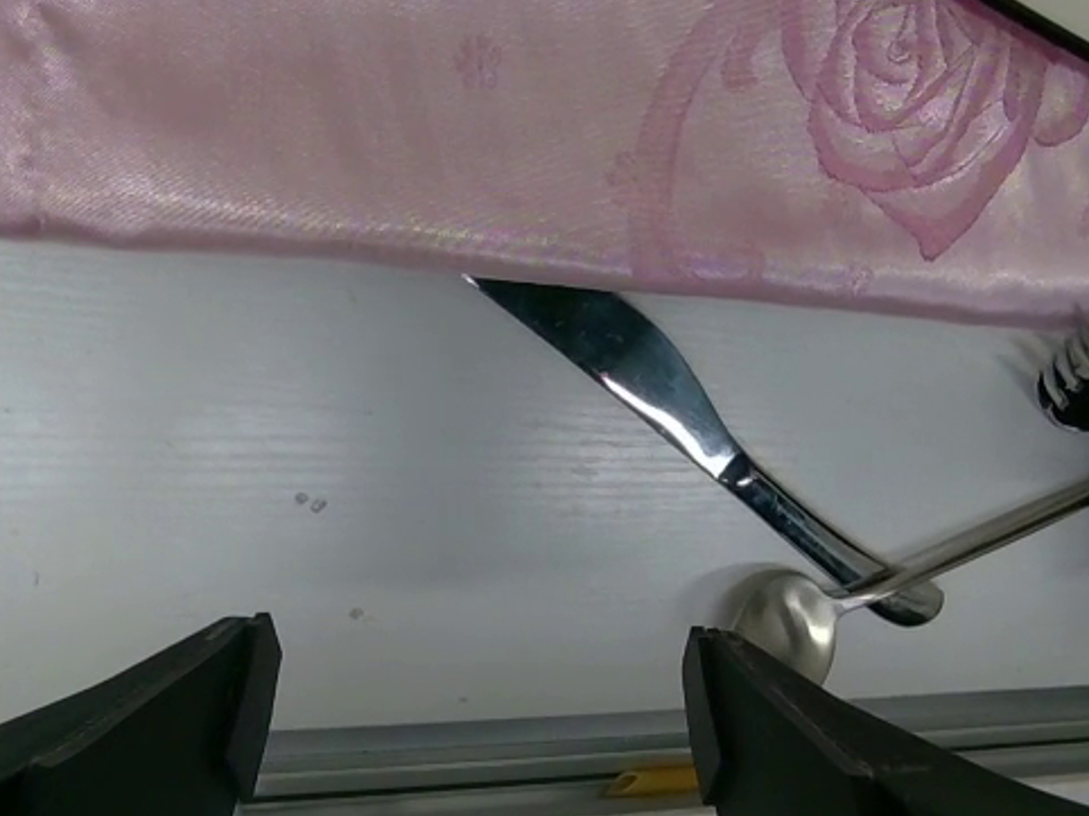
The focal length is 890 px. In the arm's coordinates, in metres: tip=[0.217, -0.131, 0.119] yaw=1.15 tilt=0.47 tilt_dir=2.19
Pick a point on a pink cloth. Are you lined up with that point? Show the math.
Pink cloth: pixel (823, 150)
Going straight down, the gripper lands at: (391, 420)
Gap right in the image ≈ 0.114 m
Gap up in the image ≈ 0.069 m
Image right, in the arm's axes = (cos(yaw), sin(yaw)) = (cos(1.15), sin(1.15)) = (0.408, 0.913)
Image up, in the arm's axes = (-sin(yaw), cos(yaw)) = (-0.913, 0.408)
Move = gap right * image right + gap up * image up = 0.114 * (0.408, 0.913) + 0.069 * (-0.913, 0.408) = (-0.016, 0.132) m
Goal = tip + move = (0.217, -0.131) + (-0.016, 0.132) = (0.201, 0.001) m
Distance to move = sqrt((-0.016)^2 + 0.132^2) = 0.133 m
Lined up (within 0.02 m)? 0.133 >= 0.02, so no
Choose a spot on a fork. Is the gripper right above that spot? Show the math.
Fork: pixel (1081, 394)
Going straight down, the gripper lands at: (391, 420)
Gap right in the image ≈ 0.226 m
Gap up in the image ≈ -0.006 m, after correcting for the viewing angle (in raw pixels, the point is above the landing spot)
Image right, in the arm's axes = (cos(yaw), sin(yaw)) = (cos(1.15), sin(1.15)) = (0.408, 0.913)
Image up, in the arm's axes = (-sin(yaw), cos(yaw)) = (-0.913, 0.408)
Move = gap right * image right + gap up * image up = 0.226 * (0.408, 0.913) + (-0.006) * (-0.913, 0.408) = (0.098, 0.204) m
Goal = tip + move = (0.217, -0.131) + (0.098, 0.204) = (0.315, 0.073) m
Distance to move = sqrt(0.098^2 + 0.204^2) = 0.226 m
Lined up (within 0.02 m)? 0.226 >= 0.02, so no
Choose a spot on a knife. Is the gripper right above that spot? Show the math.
Knife: pixel (597, 331)
Going straight down, the gripper lands at: (391, 420)
Gap right in the image ≈ 0.057 m
Gap up in the image ≈ 0.022 m
Image right, in the arm's axes = (cos(yaw), sin(yaw)) = (cos(1.15), sin(1.15)) = (0.408, 0.913)
Image up, in the arm's axes = (-sin(yaw), cos(yaw)) = (-0.913, 0.408)
Move = gap right * image right + gap up * image up = 0.057 * (0.408, 0.913) + 0.022 * (-0.913, 0.408) = (0.003, 0.061) m
Goal = tip + move = (0.217, -0.131) + (0.003, 0.061) = (0.220, -0.070) m
Distance to move = sqrt(0.003^2 + 0.061^2) = 0.061 m
Lined up (within 0.02 m)? 0.061 >= 0.02, so no
